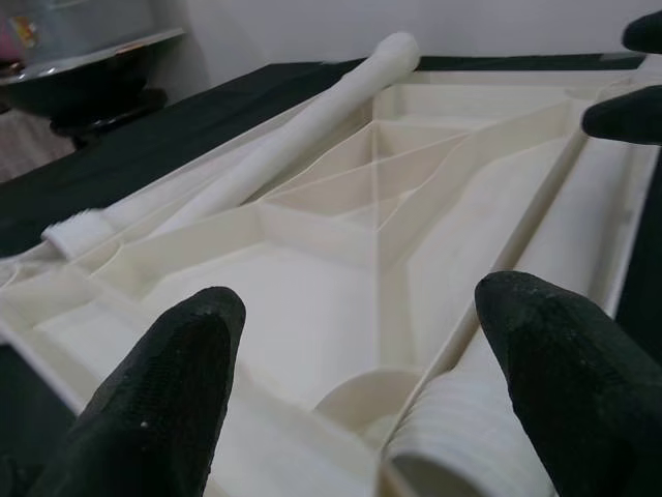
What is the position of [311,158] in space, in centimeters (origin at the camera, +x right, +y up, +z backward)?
(-2.2, 8.9, -42.4)

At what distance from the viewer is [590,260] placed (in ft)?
0.715

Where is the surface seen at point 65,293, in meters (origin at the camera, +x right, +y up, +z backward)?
(-0.184, -0.032, -0.287)

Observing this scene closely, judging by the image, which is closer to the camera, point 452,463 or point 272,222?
point 452,463

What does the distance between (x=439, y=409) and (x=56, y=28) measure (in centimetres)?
99.1

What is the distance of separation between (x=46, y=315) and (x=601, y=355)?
31.7 centimetres

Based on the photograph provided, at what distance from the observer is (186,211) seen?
0.341 m

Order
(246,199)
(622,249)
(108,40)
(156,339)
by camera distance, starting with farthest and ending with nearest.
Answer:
(108,40) > (246,199) > (622,249) > (156,339)

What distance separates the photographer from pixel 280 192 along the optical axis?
335mm

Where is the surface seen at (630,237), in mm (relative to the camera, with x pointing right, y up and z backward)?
(149, 5, -209)

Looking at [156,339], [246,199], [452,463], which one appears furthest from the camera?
[246,199]

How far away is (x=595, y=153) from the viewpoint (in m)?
0.308

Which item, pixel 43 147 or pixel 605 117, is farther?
pixel 43 147

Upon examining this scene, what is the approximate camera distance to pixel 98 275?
286mm

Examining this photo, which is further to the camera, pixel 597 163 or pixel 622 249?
pixel 597 163

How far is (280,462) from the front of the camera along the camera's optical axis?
0.165m

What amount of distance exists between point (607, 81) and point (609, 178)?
19.7 centimetres

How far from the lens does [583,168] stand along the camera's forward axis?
11.64 inches

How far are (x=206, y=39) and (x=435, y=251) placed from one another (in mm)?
898

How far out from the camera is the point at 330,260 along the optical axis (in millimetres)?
292

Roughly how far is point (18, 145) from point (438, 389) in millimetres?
1213

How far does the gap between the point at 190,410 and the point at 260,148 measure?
1.135ft

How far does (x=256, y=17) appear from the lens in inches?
34.01
